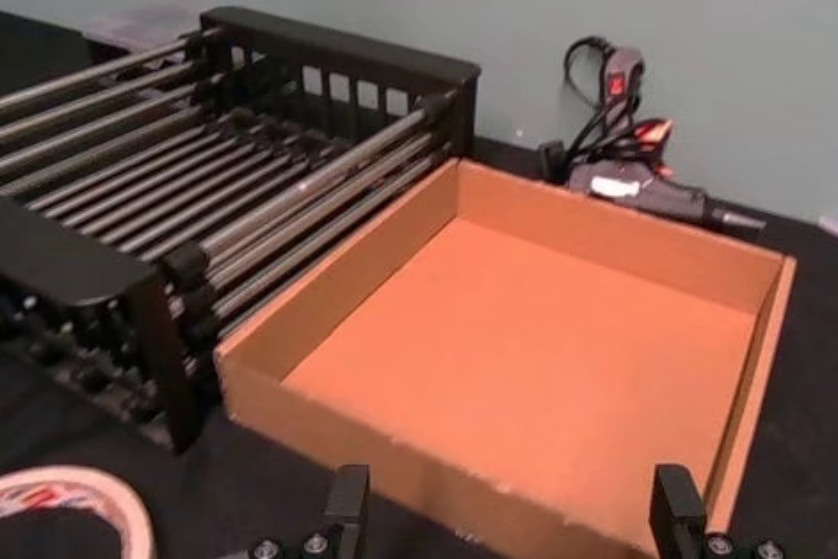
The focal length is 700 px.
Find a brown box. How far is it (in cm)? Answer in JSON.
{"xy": [516, 344], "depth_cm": 34.9}
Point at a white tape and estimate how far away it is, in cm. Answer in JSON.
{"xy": [86, 488], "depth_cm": 25.9}
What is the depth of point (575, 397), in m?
0.322
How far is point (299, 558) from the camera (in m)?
0.153
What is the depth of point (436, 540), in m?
0.261
